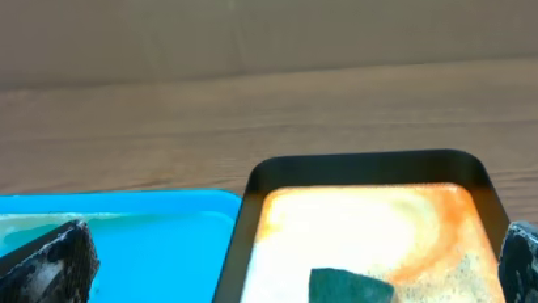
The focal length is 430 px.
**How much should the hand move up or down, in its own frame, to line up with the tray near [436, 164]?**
0.135 m down

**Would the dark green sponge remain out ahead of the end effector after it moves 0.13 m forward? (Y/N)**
N

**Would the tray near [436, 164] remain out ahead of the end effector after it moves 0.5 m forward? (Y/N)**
N

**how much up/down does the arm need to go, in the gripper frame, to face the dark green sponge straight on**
0.144 m down

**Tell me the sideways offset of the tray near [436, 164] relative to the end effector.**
0.118 m to the right

